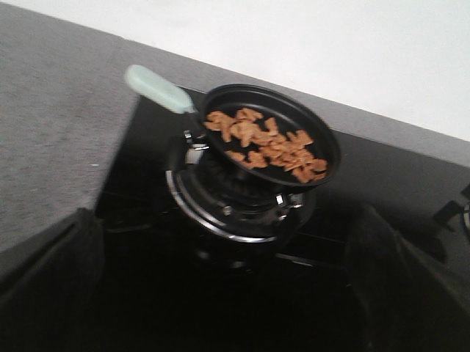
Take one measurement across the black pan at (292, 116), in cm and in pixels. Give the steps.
Actual span ~ 22.7 cm
Opposite edges: (131, 66), (336, 169)
Apparent span = sqrt((336 - 131)**2 + (169 - 66)**2) = 229 px
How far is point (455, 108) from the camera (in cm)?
69.5
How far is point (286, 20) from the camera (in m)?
0.578
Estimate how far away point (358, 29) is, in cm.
58.7
